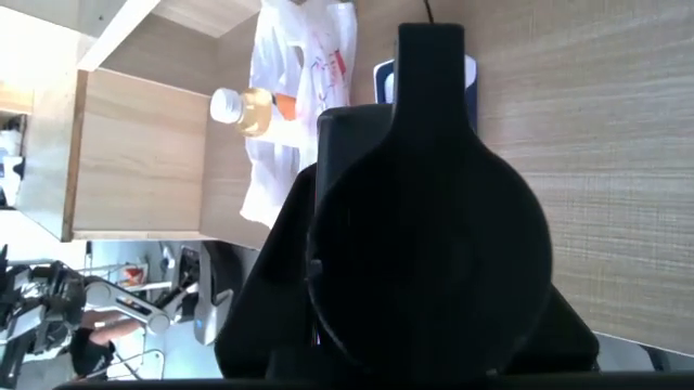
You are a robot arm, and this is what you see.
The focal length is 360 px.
1. Test: the white cap seen at (x=228, y=102) width greater than 20 mm? Answer yes or no.
yes
2. Estimate how far from the lens the white cap seen at (x=228, y=102) is.
~419 mm
3. What's the camera depth reading for the bottle seen at (x=258, y=112)?
~438 mm
